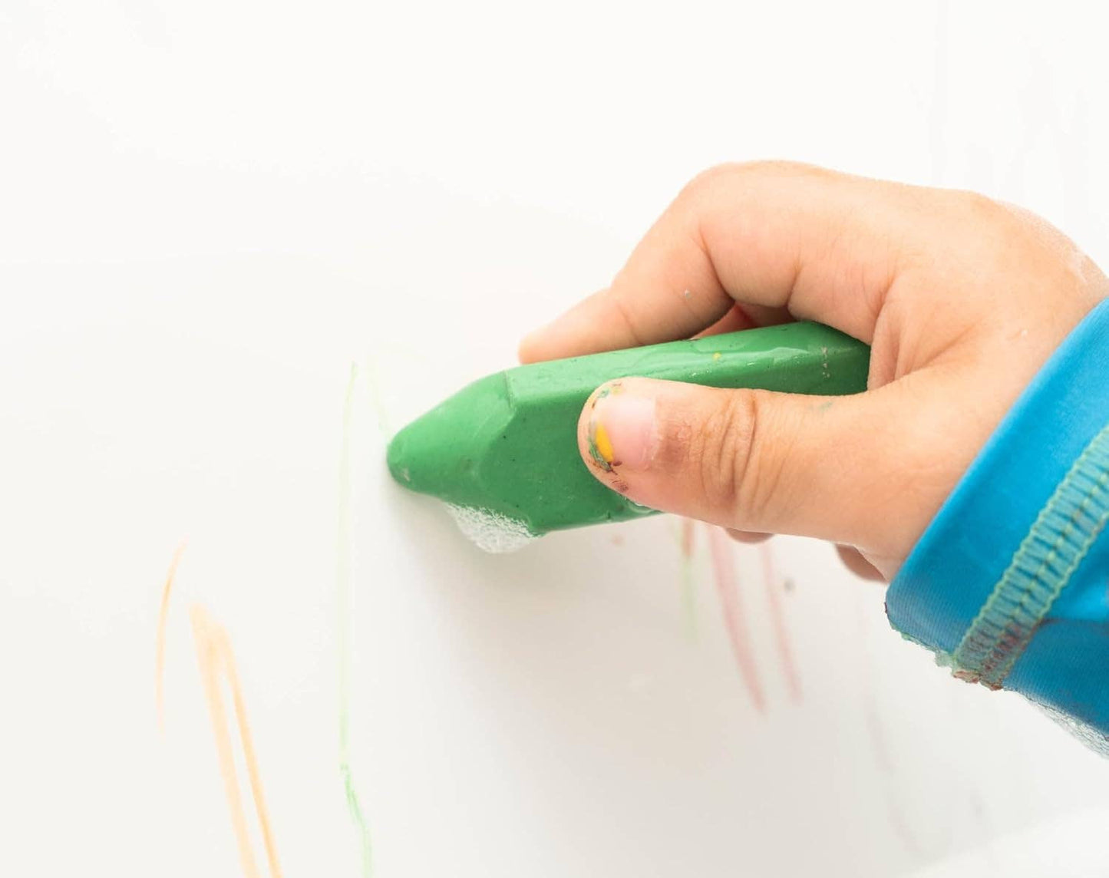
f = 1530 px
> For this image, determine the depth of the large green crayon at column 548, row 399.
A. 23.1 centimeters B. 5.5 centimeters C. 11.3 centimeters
A.
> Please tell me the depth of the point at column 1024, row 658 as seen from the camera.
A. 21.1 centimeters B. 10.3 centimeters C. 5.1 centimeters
A.
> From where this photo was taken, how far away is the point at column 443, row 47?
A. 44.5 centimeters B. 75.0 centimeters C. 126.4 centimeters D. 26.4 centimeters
D.
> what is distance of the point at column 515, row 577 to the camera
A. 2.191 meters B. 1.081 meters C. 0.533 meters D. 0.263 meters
D.
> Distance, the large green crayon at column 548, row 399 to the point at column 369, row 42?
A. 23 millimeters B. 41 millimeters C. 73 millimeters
C.
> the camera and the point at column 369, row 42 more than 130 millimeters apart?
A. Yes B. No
A.
